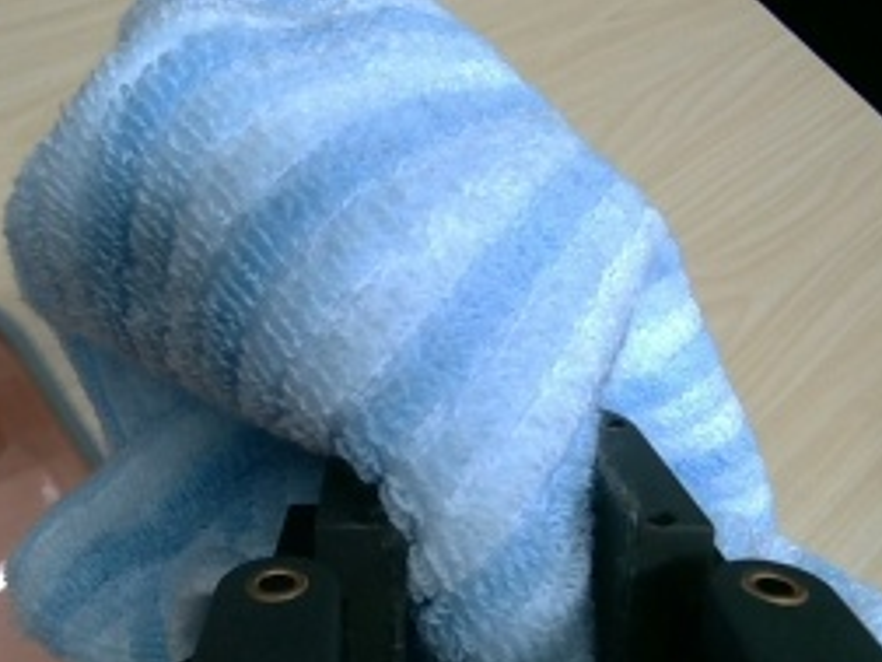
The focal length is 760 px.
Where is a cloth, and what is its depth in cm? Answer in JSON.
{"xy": [442, 348], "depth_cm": 8.1}
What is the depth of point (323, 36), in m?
0.092
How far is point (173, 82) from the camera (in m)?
0.083
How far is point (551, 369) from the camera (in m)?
0.085
